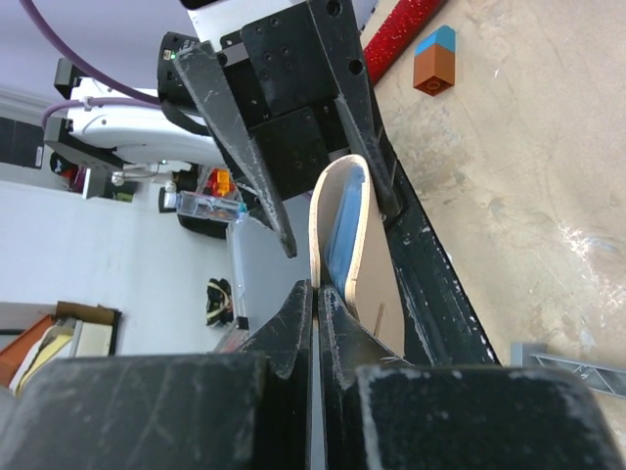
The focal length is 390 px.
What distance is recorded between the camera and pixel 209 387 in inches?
1.27

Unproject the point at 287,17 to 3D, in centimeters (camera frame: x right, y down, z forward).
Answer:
(-1.8, -11.7, 19.9)

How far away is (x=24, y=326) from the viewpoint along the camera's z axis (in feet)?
7.379

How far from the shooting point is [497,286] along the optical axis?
0.338m

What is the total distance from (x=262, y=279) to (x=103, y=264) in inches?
84.99

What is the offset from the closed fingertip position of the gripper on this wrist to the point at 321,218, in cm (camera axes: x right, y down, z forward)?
(0.2, -2.7, 0.3)

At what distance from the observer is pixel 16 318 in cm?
219.4

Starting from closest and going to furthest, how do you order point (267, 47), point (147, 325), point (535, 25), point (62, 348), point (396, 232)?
1. point (267, 47)
2. point (535, 25)
3. point (396, 232)
4. point (62, 348)
5. point (147, 325)

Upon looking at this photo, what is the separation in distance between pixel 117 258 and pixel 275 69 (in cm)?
273.6

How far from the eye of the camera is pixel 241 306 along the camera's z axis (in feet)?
2.859

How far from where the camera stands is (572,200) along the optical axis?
29.2 cm

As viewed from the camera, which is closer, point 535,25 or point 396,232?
point 535,25

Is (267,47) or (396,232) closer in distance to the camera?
(267,47)

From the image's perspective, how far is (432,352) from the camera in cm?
38.2

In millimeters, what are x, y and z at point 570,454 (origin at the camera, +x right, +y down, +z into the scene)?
(19, 16, 29)

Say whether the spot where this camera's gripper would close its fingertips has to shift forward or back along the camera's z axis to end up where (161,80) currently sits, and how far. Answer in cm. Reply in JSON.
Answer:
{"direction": "forward", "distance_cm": 12.9}

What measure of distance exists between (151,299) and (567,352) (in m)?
2.605

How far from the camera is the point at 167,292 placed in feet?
8.545

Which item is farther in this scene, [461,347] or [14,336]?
[14,336]

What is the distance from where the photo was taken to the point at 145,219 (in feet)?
9.376

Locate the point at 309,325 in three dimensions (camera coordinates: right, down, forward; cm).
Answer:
(-0.3, 2.2, 9.9)

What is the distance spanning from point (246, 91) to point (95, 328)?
8.030 feet

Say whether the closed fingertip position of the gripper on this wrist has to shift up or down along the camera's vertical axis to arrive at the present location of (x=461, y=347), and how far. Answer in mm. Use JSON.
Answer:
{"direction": "down", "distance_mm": 81}

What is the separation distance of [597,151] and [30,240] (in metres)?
2.901

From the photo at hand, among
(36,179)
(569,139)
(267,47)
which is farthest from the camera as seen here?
(36,179)

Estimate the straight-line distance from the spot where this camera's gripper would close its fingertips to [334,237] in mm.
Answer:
20

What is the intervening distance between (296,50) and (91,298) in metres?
2.598
